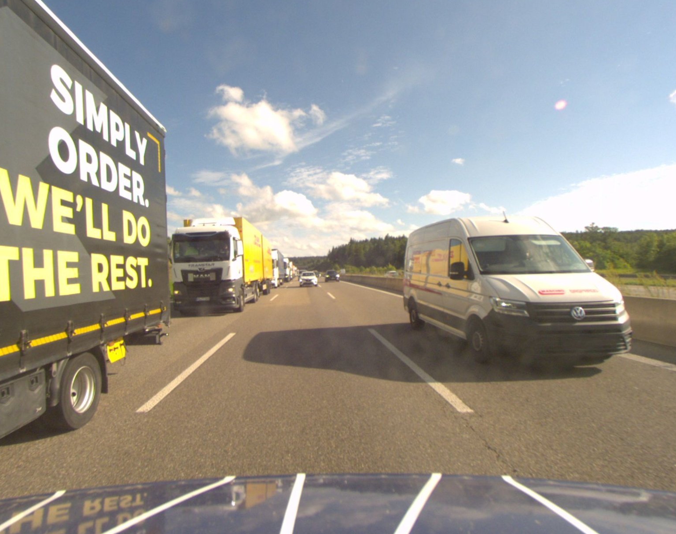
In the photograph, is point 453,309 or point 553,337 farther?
point 453,309

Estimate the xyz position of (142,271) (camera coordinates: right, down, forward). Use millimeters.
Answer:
(-2752, 57, 5364)

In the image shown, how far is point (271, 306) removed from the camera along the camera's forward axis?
62.2 feet

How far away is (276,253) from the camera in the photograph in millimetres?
41791

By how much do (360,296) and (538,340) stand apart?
1733 centimetres

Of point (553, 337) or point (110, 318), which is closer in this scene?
point (110, 318)

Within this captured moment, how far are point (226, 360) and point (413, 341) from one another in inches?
165

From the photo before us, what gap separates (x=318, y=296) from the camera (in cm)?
2557

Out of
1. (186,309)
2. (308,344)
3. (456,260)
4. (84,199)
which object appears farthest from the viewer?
(186,309)

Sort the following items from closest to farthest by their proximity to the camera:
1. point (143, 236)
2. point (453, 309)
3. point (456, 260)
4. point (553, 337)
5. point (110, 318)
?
point (110, 318) < point (143, 236) < point (553, 337) < point (453, 309) < point (456, 260)

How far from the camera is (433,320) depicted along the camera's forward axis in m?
8.66

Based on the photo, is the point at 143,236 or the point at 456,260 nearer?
the point at 143,236

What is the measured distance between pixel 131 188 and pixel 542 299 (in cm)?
665

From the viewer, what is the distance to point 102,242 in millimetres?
4243

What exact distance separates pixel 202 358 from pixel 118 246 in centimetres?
385

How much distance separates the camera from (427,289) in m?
9.05

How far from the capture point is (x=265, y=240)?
2671 centimetres

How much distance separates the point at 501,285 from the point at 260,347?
16.7 ft

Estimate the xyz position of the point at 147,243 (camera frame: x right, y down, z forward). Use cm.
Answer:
(-275, -33, 550)

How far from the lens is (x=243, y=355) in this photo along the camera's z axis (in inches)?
316

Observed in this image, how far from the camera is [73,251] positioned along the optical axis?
372 cm

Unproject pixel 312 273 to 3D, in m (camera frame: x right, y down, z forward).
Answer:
(-2.99, 0.78, 43.51)

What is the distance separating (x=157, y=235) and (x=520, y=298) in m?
6.04
